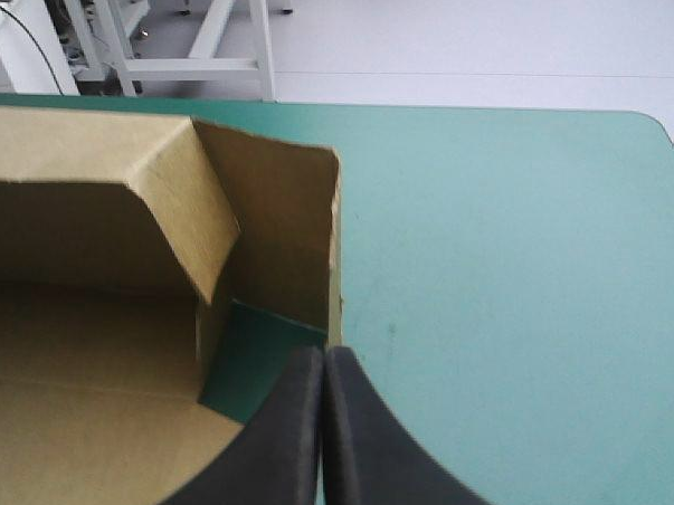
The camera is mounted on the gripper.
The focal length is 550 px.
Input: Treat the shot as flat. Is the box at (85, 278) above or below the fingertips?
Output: Above
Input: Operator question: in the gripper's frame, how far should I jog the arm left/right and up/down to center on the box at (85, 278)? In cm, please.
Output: Left: 19.8 centimetres and down: 12.3 centimetres
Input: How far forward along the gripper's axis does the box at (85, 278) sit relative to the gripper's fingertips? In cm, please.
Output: About 32.5 centimetres
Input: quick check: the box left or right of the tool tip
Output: Left
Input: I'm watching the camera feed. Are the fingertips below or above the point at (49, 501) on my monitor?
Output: Above
